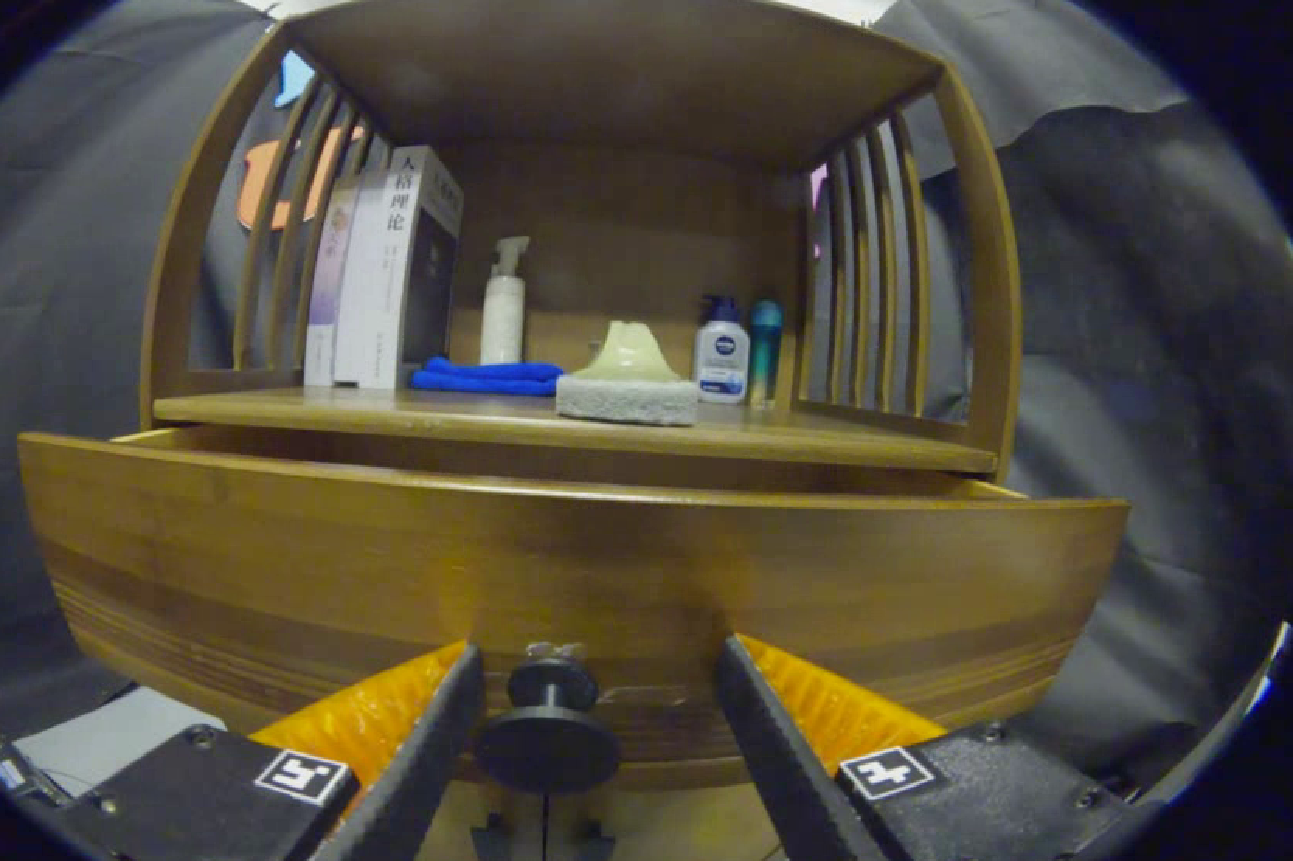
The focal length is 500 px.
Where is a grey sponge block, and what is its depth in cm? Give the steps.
Location: (626, 402)
Edge pixels: (555, 398), (696, 403)
Size in the image = sqrt((696 - 555)**2 + (403 - 398)**2) = 141 px
Physical size ~ 7.0 cm
Depth = focal length * physical size / size in the image = 500 * 7.0 / 141 = 24.8 cm
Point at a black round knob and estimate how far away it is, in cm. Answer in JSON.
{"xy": [550, 751], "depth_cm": 10.2}
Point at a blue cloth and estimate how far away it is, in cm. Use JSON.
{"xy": [522, 379], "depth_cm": 42.8}
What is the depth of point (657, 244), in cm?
54.5
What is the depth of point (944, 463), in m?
0.242
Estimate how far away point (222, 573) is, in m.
0.129
